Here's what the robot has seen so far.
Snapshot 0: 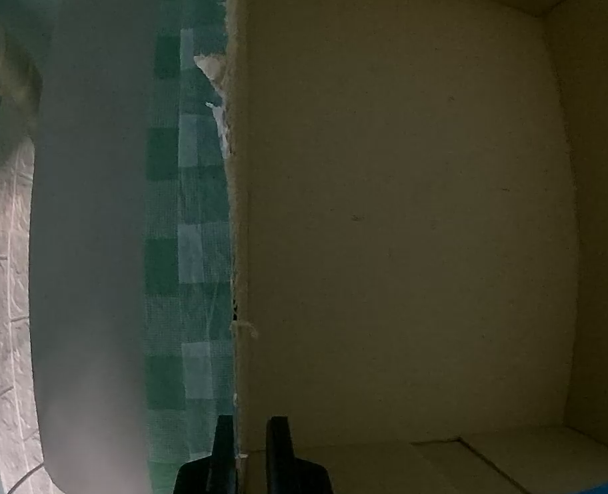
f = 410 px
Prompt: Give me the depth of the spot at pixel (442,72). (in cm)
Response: 21.1

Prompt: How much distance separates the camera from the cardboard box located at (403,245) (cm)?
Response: 20.1

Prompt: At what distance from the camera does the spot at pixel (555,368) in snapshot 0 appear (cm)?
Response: 21.4

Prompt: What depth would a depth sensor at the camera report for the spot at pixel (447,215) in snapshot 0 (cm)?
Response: 20.6

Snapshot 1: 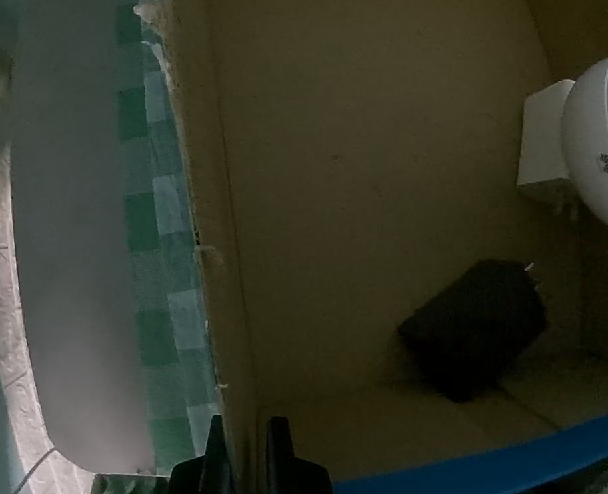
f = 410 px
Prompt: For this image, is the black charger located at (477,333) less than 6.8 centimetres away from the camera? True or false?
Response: false

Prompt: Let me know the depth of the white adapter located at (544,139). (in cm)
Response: 19.0

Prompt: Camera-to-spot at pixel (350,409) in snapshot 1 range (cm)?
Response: 17.6

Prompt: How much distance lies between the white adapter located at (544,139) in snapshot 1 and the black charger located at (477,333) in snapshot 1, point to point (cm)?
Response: 11.3

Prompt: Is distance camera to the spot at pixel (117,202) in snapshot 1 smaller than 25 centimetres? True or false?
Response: true

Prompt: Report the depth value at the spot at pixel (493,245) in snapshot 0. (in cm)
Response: 20.9

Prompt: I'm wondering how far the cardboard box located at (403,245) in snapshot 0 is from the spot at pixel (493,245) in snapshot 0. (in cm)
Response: 5.5

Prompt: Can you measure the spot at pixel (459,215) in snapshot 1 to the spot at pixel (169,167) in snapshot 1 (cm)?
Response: 14.7

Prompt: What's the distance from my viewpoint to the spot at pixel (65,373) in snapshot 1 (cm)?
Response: 18.9

